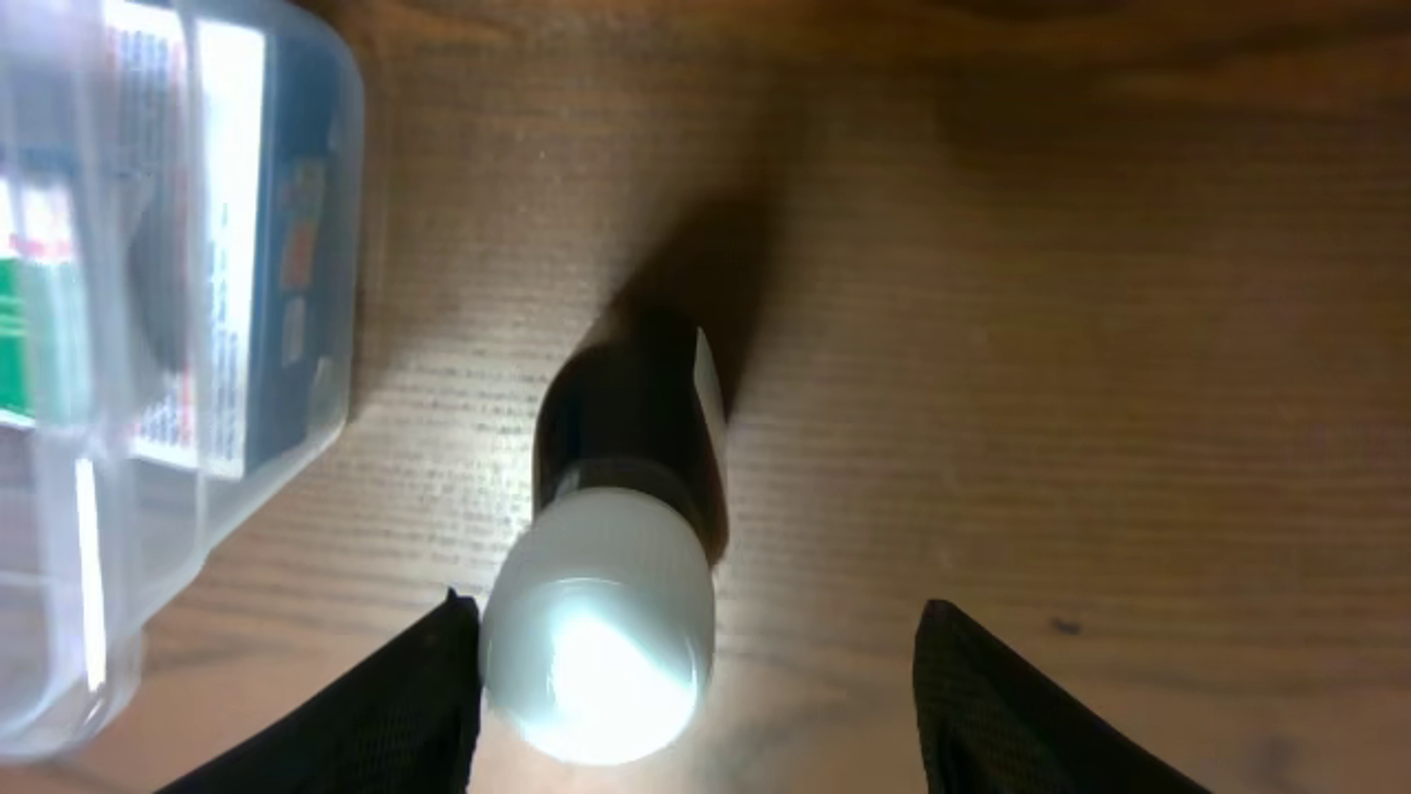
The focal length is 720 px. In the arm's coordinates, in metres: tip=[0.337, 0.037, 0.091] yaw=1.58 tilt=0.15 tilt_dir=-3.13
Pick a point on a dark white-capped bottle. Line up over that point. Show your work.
Dark white-capped bottle: at (600, 614)
Going straight down, the gripper lands at: (697, 656)
Gap right in the image ≈ -0.012 m
Gap up in the image ≈ 0.011 m
Image right, in the arm's axes = (cos(yaw), sin(yaw)) = (cos(1.58), sin(1.58)) = (-0.009, 1.000)
Image up, in the arm's axes = (-sin(yaw), cos(yaw)) = (-1.000, -0.009)
Move = gap right · image right + gap up · image up = -0.012 · (-0.009, 1.000) + 0.011 · (-1.000, -0.009) = (-0.011, -0.012) m
Goal = tip + move = (0.337, 0.037) + (-0.011, -0.012) = (0.326, 0.025) m
Length of the move = √((-0.011)² + (-0.012)²) = 0.016 m
Already lined up (within 0.02 m)? 0.016 < 0.02, so yes
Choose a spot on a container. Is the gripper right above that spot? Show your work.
Container: at (184, 106)
Going straight down, the gripper lands at: (697, 656)
Gap right in the image ≈ -0.104 m
Gap up in the image ≈ 0.075 m
Image right, in the arm's axes = (cos(yaw), sin(yaw)) = (cos(1.58), sin(1.58)) = (-0.009, 1.000)
Image up, in the arm's axes = (-sin(yaw), cos(yaw)) = (-1.000, -0.009)
Move = gap right · image right + gap up · image up = -0.104 · (-0.009, 1.000) + 0.075 · (-1.000, -0.009) = (-0.074, -0.105) m
Goal = tip + move = (0.337, 0.037) + (-0.074, -0.105) = (0.263, -0.068) m
Length of the move = √((-0.074)² + (-0.105)²) = 0.128 m
Lined up (within 0.02 m)? 0.128 ≥ 0.02, so no
